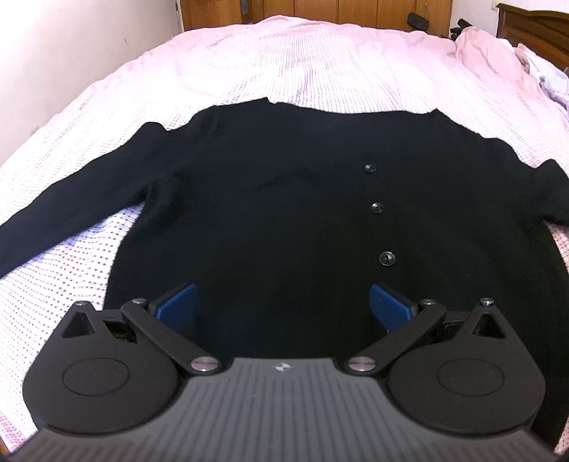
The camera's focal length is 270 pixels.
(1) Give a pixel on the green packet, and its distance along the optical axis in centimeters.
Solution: No green packet visible
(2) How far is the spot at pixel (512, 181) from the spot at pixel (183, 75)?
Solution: Around 63.9 cm
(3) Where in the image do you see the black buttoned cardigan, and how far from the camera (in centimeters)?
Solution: (270, 213), 22.1 cm
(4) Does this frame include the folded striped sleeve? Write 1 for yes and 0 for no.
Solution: 0
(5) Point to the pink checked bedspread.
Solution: (320, 71)
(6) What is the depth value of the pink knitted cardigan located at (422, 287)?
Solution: Not in this picture
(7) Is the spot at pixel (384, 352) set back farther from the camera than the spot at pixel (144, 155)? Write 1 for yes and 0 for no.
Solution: 0
